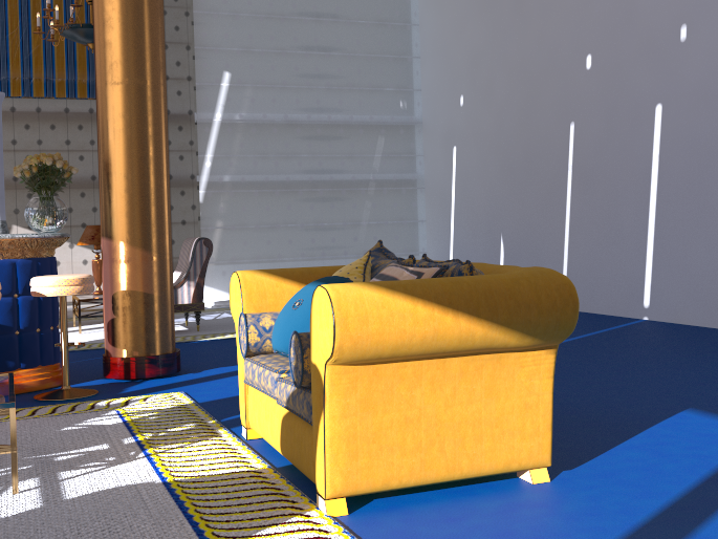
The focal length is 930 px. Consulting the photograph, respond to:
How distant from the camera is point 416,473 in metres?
3.47

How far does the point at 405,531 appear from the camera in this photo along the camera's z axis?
318cm

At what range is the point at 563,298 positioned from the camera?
347 centimetres

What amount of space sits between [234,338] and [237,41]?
557cm

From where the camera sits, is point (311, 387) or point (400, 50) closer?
point (311, 387)

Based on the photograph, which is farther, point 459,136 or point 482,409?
point 459,136

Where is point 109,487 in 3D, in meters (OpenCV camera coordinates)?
(-1.01, 0.88, 3.88)

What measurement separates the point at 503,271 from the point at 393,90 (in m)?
10.6

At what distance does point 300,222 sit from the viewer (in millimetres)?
13527

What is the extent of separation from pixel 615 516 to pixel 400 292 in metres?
1.07

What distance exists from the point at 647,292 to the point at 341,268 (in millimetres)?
5735

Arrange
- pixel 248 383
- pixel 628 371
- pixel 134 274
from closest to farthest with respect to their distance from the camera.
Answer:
1. pixel 248 383
2. pixel 628 371
3. pixel 134 274

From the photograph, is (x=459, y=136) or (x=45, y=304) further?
(x=459, y=136)

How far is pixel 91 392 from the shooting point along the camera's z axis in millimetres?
6190

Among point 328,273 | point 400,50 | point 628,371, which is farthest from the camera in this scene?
point 400,50

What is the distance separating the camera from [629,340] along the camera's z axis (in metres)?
7.80

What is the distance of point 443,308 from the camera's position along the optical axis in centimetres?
331

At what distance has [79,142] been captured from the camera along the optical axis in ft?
41.3

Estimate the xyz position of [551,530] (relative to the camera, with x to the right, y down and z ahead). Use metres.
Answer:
(0.64, 0.87, 3.11)

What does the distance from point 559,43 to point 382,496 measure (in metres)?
8.06

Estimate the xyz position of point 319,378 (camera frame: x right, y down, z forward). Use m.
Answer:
(-0.14, 0.39, 3.35)

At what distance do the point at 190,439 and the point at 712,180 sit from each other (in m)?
5.68

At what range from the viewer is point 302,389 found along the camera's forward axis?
3592 mm
